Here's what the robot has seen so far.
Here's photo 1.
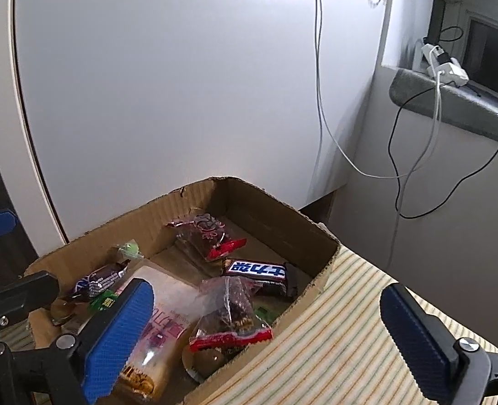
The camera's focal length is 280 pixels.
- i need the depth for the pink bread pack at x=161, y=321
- Estimated at 0.195 metres.
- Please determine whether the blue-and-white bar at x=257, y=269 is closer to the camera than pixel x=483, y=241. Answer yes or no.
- yes
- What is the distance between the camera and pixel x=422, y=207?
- It's about 0.542 metres away.
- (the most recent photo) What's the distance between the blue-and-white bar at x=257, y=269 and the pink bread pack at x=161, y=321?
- 0.106 metres or so.
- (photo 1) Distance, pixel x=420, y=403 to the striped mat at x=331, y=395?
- Looks like 0.087 metres.
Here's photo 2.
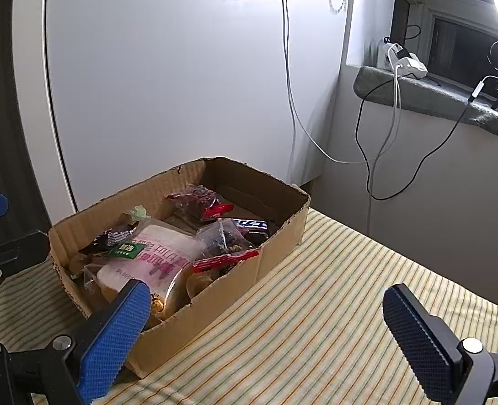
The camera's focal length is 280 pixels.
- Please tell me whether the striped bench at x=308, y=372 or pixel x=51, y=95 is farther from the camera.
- Pixel x=51, y=95 is more distant.
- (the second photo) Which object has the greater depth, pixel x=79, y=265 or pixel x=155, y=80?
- Pixel x=155, y=80, it's more distant.
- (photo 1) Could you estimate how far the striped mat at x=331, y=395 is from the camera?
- I'd estimate 0.188 metres.
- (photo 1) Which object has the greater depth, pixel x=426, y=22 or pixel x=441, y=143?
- Pixel x=426, y=22 is farther.
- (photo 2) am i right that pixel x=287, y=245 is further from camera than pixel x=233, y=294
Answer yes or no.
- yes
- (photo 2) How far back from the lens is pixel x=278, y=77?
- 0.495 metres, roughly.
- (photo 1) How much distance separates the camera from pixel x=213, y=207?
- Pixel x=213, y=207 sits about 0.345 metres away.
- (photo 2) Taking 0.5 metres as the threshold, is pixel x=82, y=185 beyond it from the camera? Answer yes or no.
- no
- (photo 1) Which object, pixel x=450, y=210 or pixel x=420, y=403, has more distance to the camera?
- It's pixel x=450, y=210.
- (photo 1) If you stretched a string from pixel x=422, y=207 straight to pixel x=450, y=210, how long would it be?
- Straight line: 0.068 metres.
